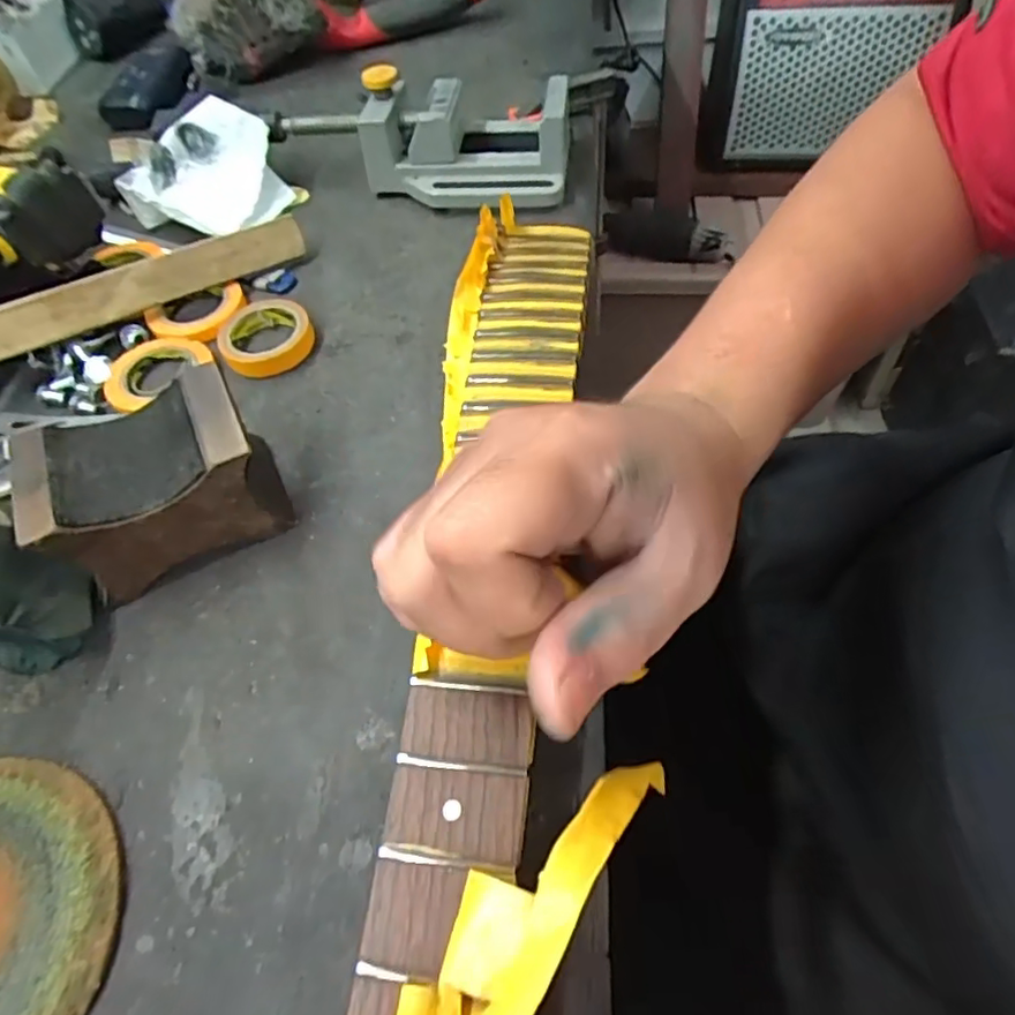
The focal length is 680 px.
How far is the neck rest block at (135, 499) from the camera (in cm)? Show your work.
Edges: (16, 542), (265, 442)
Physical size: about 12.1 cm
Apparent size = sqrt((265 - 16)^2 + (542 - 442)^2) = 268 px
Distance from the camera = focal length * physical size / apparent size = 680 * 12.1 / 268 = 30.7 cm
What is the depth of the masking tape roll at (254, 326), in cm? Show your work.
Edges: (216, 338), (316, 338)
Physical size: about 5.8 cm
Apparent size = 316 - 216 = 100 px
Distance from the camera = focal length * physical size / apparent size = 680 * 5.8 / 100 = 39.4 cm
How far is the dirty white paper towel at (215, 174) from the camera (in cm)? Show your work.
Edges: (143, 226), (265, 123)
Physical size: about 10.8 cm
Apparent size = sqrt((265 - 143)^2 + (226 - 123)^2) = 160 px
Distance from the camera = focal length * physical size / apparent size = 680 * 10.8 / 160 = 45.9 cm
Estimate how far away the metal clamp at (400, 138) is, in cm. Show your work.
Edges: (267, 124), (569, 142)
Physical size: about 20.8 cm
Apparent size = sqrt((569 - 267)^2 + (142 - 124)^2) = 303 px
Distance from the camera = focal length * physical size / apparent size = 680 * 20.8 / 303 = 46.7 cm
